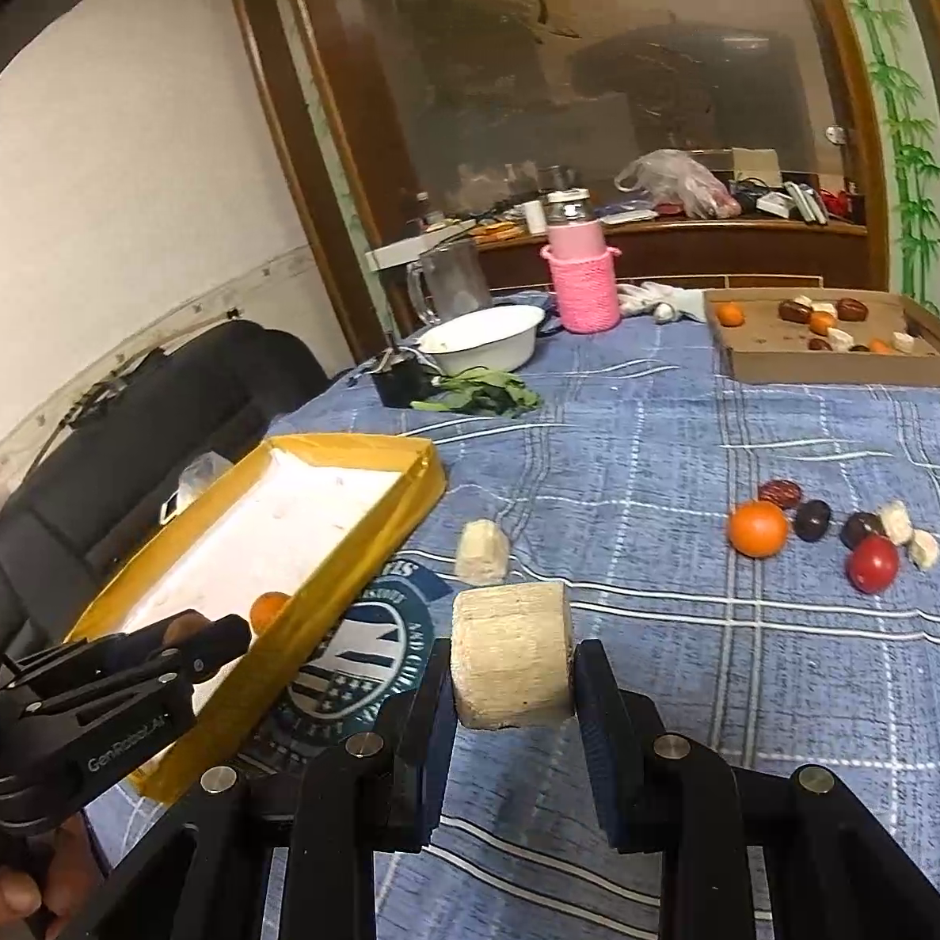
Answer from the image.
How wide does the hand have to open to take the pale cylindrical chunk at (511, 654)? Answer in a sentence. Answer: The physical width of the pale cylindrical chunk at (511, 654) comes out to 0.027 m.
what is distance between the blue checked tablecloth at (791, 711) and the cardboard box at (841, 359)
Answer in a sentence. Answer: The estimated distance from the cardboard box at (841, 359) to the blue checked tablecloth at (791, 711) is 0.338 m.
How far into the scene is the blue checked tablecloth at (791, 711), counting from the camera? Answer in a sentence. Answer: The blue checked tablecloth at (791, 711) is at a depth of 0.178 m.
